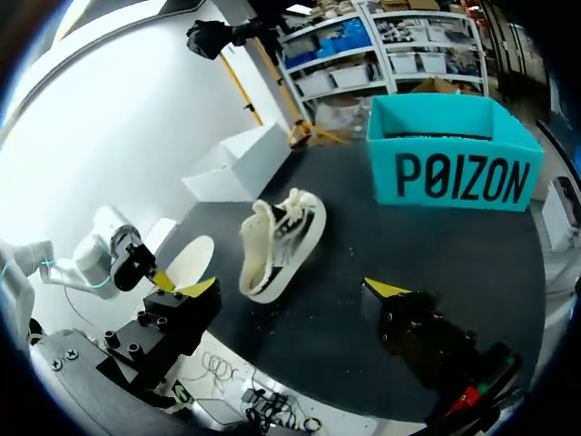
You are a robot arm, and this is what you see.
Give me the width of the shoe, please.

Something like 5.6 in.

How far is it from the shoe at (278, 238) over to the teal shoebox at (454, 167)?

Roughly 13.4 in.

What's the distance to the shoe from the camera position?

It's 13.0 in away.

